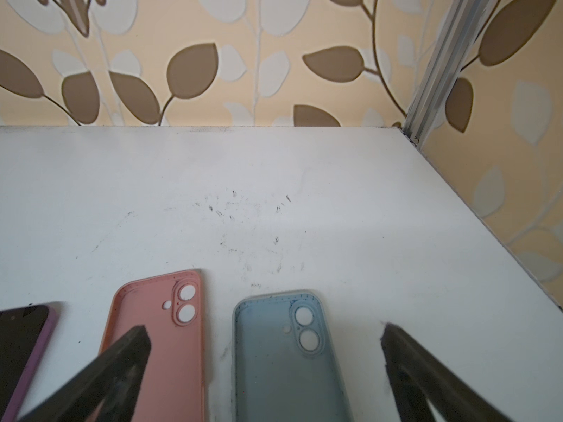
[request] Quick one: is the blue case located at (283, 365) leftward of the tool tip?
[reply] no
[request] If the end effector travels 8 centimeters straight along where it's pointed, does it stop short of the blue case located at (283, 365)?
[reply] no
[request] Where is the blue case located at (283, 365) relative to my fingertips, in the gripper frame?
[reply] right 1.5 centimeters / down 8.8 centimeters / forward 4.5 centimeters
